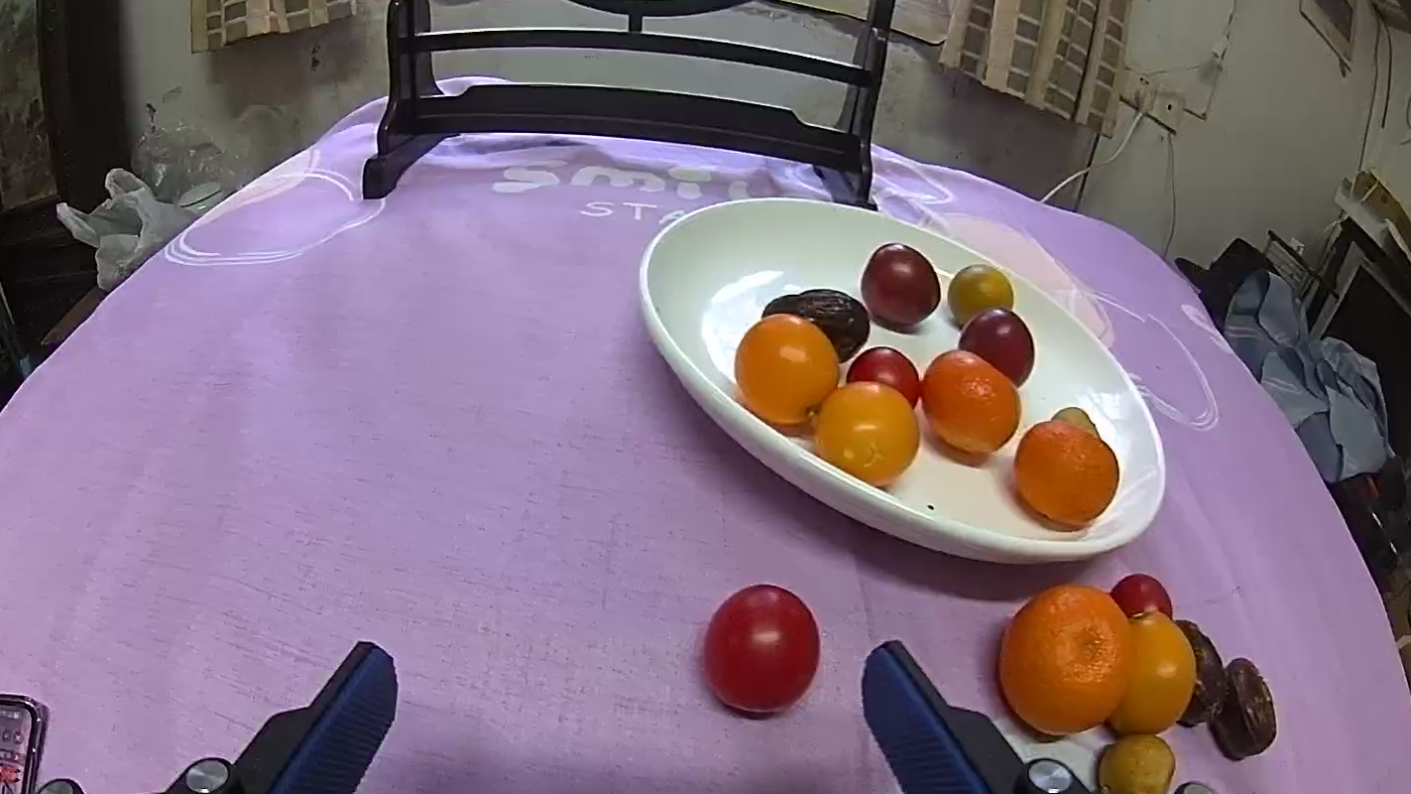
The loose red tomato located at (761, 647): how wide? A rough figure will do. Somewhere near 3 cm.
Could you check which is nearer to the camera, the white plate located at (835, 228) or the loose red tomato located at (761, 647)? the loose red tomato
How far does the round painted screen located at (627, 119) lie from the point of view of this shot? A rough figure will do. The depth is 40 cm.
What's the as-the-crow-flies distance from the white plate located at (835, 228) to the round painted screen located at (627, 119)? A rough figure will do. About 19 cm apart.
